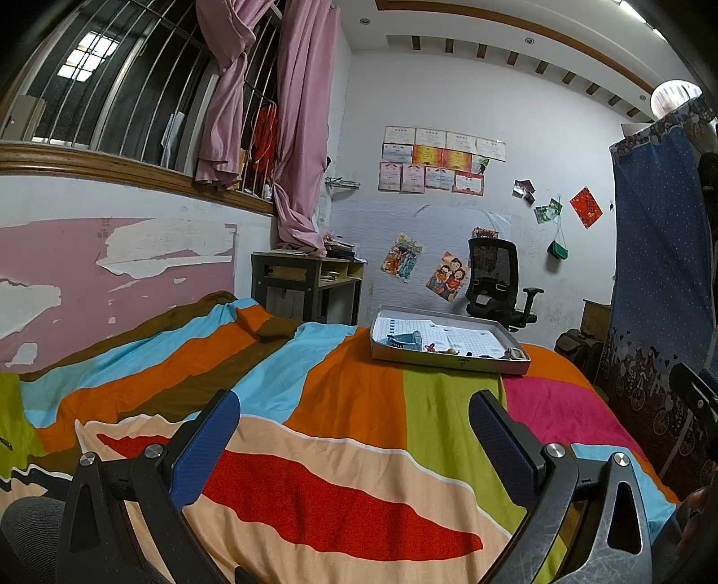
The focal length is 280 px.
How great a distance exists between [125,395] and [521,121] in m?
3.335

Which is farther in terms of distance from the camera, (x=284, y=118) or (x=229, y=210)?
(x=284, y=118)

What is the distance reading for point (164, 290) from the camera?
2.732 feet

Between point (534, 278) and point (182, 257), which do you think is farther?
point (534, 278)

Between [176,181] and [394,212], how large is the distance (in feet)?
6.267

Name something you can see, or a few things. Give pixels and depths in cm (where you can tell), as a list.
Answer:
- small wooden desk (310,279): 135.3 cm
- shallow grey tray (449,362): 51.1 cm
- bedspread (359,404): 44.1 cm
- black mesh office chair (496,279)

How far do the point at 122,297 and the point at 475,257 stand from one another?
2126mm

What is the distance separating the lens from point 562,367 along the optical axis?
0.552m

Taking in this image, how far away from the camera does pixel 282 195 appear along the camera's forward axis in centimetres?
152.3

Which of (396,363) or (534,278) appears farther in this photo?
(534,278)

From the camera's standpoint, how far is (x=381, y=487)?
287mm

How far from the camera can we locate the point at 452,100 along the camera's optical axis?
201.3 cm

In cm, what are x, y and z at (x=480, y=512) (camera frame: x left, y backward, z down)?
(-15.6, -24.9, 24.7)

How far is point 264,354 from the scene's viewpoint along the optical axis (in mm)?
780

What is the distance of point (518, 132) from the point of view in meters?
1.910

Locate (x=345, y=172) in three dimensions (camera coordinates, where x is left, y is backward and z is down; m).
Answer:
(0.086, -2.378, -1.329)

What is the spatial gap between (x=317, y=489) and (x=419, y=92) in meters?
3.101

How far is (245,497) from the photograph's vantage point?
9.47 inches
